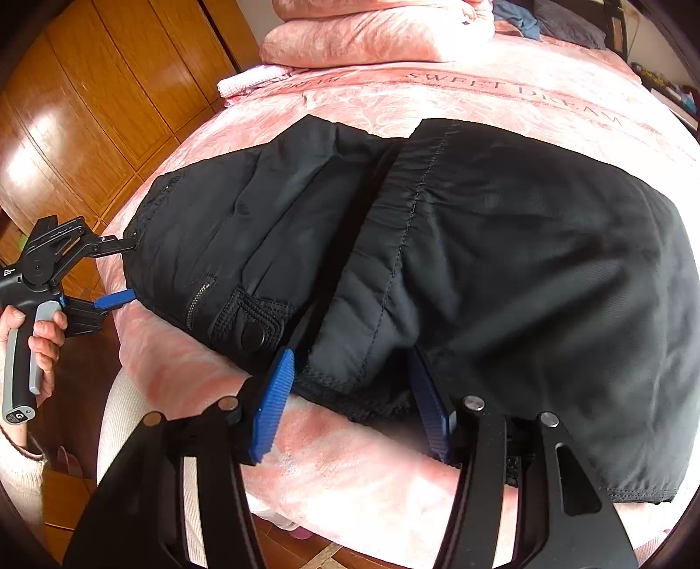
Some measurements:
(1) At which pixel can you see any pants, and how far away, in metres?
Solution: (502, 244), 0.12 m
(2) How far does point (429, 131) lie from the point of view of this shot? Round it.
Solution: About 0.16 m
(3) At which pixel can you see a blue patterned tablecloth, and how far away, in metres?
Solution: I don't see any blue patterned tablecloth in this image.
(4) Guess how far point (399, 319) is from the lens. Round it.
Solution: About 0.12 m
